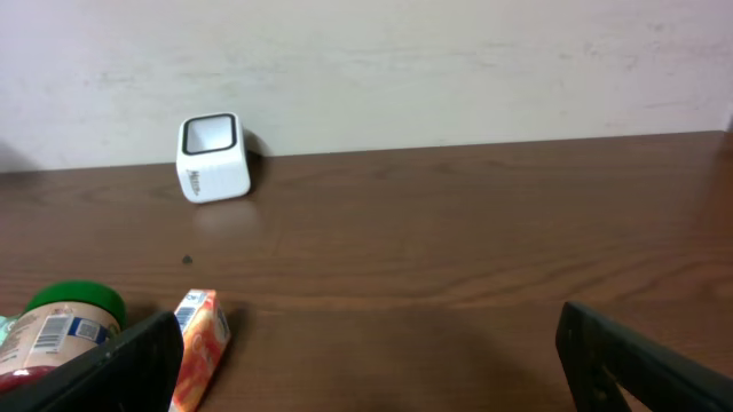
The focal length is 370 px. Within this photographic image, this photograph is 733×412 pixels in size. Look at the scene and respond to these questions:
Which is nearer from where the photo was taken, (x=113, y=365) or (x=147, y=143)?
(x=113, y=365)

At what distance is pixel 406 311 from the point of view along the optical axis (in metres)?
0.308

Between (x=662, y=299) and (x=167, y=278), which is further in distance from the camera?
(x=167, y=278)

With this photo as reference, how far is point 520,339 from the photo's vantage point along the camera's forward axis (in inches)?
10.85

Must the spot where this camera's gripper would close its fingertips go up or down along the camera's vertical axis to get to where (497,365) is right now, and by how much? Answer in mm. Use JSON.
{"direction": "down", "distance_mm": 78}

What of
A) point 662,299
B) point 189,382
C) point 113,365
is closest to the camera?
point 113,365

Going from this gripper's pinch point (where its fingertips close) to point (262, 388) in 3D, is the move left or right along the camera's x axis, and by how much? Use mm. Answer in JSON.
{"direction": "left", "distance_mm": 70}

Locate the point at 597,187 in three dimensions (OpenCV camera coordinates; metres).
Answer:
(0.287, -0.021, 0.452)

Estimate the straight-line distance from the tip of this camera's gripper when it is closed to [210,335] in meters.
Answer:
0.204

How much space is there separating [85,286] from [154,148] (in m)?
0.388

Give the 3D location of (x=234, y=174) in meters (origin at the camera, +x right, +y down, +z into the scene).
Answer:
(-0.167, -0.039, 0.481)

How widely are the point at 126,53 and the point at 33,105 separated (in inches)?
7.53

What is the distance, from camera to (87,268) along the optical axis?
0.393 m

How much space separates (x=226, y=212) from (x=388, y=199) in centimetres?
20.6

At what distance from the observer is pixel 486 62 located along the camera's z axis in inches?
20.43

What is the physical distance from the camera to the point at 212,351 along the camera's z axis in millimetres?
260

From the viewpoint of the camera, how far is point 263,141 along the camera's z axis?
595 millimetres

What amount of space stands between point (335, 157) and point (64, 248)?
36.5 centimetres

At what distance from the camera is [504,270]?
34.1cm

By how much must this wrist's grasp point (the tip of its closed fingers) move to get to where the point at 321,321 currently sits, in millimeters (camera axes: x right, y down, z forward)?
(-34, 62, 213)

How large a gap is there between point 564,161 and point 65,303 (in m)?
0.566

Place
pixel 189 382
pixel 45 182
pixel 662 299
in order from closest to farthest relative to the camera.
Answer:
pixel 189 382 < pixel 662 299 < pixel 45 182

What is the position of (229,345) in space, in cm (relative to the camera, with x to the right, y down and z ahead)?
(-10.6, 11.1, 29.3)

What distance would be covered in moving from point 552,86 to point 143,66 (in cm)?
59.4

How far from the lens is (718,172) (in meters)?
0.462

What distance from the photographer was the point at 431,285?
0.331m

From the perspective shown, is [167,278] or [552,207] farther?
[552,207]
